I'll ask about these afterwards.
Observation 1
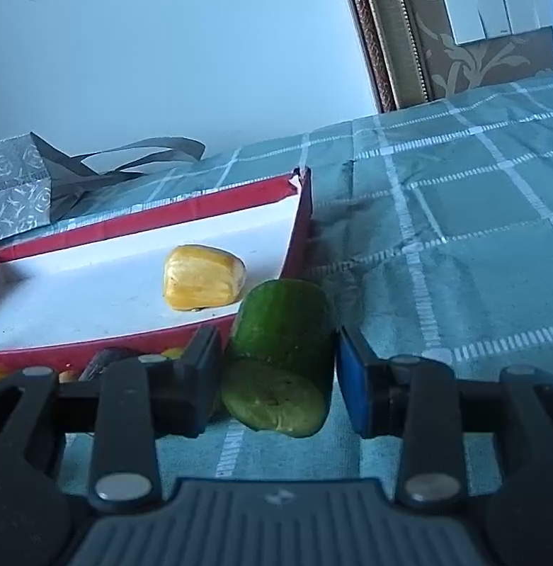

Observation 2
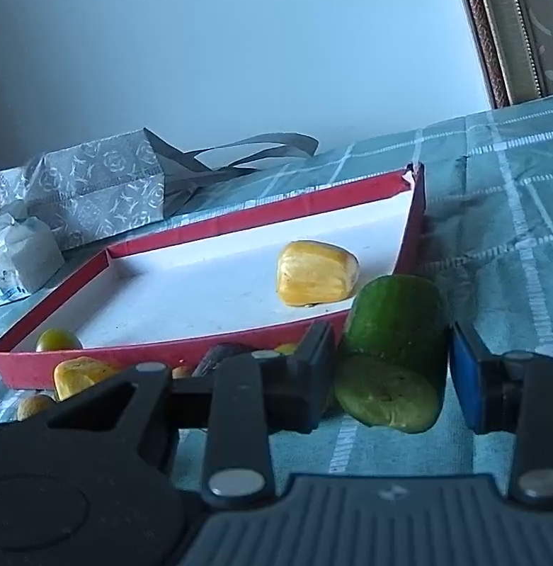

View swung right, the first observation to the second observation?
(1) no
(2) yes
1
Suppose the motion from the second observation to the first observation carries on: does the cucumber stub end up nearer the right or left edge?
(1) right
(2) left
2
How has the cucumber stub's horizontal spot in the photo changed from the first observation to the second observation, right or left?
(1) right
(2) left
1
